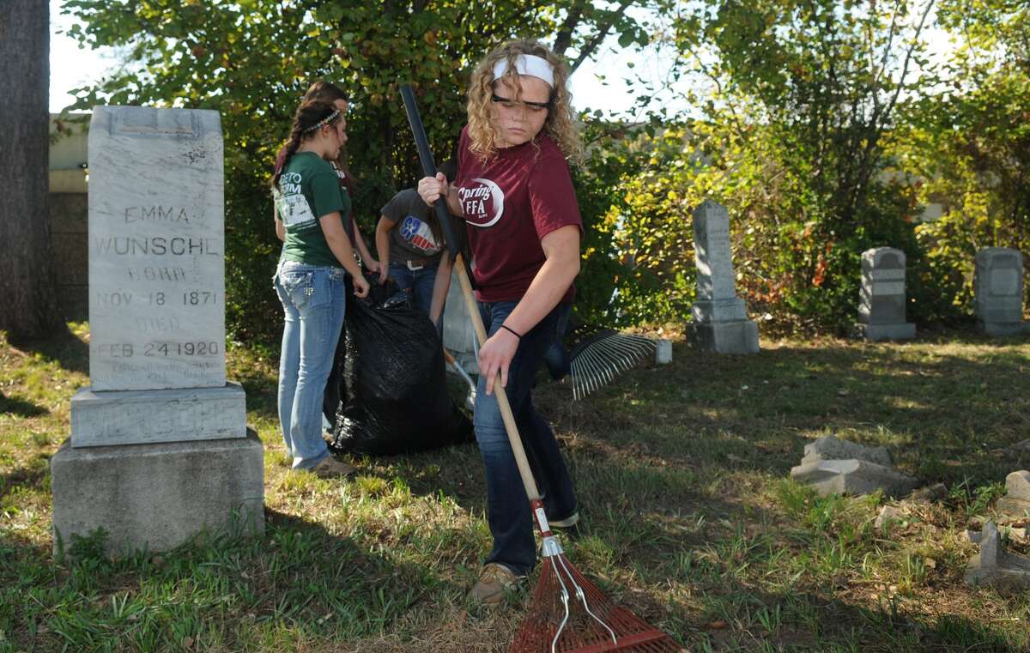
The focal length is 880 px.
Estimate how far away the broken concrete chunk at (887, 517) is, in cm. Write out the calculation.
Edge pixels: (873, 526), (905, 513)
Actual size ~ 13.0 cm
Apparent size = sqrt((905 - 873)**2 + (526 - 513)**2) = 35 px
Depth = focal length * actual size / apparent size = 880 * 13.0 / 35 = 326.9 cm
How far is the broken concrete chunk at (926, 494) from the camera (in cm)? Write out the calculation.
Edge pixels: (909, 499), (947, 488)
Actual size ~ 16.6 cm
Apparent size = sqrt((947 - 909)**2 + (499 - 488)**2) = 40 px
Depth = focal length * actual size / apparent size = 880 * 16.6 / 40 = 365.2 cm
